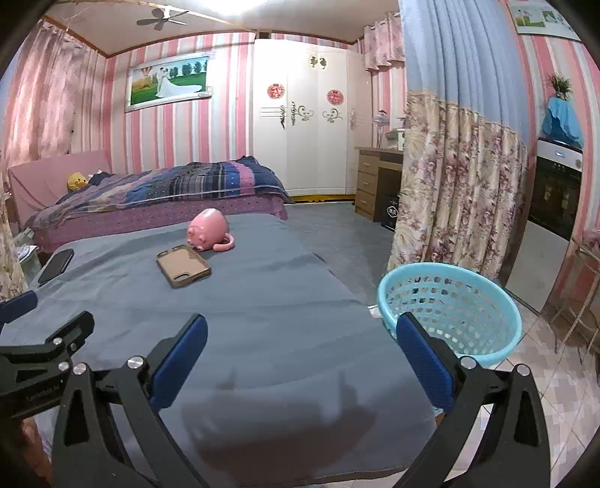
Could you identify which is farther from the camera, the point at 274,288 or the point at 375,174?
the point at 375,174

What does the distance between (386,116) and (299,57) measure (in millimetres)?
1330

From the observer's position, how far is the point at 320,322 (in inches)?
11.01

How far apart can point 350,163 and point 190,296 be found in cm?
292.9

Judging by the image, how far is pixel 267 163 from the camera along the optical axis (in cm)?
259.5

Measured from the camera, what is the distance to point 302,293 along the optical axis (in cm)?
33.3

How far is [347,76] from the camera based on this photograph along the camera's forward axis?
2.39m

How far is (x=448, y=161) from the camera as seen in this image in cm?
75.5

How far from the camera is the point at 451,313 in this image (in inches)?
15.32

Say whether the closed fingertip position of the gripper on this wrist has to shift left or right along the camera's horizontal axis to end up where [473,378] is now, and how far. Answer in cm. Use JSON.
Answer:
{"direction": "right", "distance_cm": 5.6}

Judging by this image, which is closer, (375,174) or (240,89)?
(375,174)

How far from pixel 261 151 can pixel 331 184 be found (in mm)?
995

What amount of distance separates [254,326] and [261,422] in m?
0.13

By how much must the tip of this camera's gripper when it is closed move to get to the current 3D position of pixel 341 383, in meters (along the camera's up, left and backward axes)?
(-0.099, -0.040, -0.069)

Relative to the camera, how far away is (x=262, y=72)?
212.5 cm

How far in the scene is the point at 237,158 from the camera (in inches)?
119.37

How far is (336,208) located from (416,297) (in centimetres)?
234.6

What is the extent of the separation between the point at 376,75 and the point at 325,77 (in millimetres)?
745

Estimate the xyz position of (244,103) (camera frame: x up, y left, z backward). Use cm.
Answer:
(200.2, 78.9, -272.6)

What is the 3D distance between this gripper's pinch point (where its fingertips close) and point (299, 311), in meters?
0.17

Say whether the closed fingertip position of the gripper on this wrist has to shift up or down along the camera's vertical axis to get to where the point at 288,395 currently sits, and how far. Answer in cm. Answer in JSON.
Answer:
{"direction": "down", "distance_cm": 10.3}

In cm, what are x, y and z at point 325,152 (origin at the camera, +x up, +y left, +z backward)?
(118.0, -31.0, -273.4)

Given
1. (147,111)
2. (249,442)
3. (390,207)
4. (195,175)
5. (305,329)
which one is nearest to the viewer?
(249,442)

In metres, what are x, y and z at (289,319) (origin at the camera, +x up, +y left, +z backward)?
(-0.092, 0.014, -0.283)

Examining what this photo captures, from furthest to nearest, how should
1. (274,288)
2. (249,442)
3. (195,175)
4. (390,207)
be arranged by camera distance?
(390,207) > (195,175) > (274,288) > (249,442)

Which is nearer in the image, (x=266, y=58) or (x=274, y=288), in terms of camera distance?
(x=274, y=288)

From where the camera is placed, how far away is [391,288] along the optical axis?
36.1 centimetres
